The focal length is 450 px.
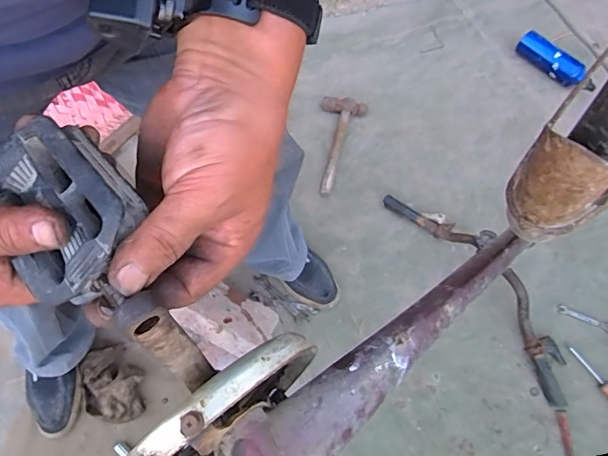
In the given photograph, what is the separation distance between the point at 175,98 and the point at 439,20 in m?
1.396

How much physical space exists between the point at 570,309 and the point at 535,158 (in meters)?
0.792

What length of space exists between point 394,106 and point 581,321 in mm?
684

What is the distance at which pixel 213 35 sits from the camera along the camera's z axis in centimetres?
23.1

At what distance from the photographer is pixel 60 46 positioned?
1.036 ft

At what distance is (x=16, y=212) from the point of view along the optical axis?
0.207 meters

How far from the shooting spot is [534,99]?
1259mm

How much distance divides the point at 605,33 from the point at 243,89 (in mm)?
1481

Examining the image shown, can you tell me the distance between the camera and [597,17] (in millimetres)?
1371

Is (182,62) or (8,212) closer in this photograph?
(8,212)

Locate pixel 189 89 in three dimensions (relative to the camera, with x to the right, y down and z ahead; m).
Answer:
(-0.059, -0.072, 0.232)

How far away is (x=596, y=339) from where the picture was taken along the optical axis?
93.1cm

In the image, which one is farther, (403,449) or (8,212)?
(403,449)

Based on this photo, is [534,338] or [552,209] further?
[534,338]

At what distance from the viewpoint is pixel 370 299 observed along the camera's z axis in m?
0.999

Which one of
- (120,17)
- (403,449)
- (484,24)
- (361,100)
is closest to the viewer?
(120,17)

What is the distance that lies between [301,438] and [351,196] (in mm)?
863

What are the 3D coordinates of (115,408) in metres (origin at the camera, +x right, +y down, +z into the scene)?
(-0.371, 0.354, 0.874)

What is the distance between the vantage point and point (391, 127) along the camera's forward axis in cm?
122.3

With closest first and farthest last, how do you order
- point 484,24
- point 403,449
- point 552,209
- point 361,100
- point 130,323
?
point 130,323 < point 552,209 < point 403,449 < point 361,100 < point 484,24

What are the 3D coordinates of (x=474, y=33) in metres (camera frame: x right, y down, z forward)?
(0.511, -0.584, 1.378)

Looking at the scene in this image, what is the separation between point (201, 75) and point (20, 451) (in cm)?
94.7

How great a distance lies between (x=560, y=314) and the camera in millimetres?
965
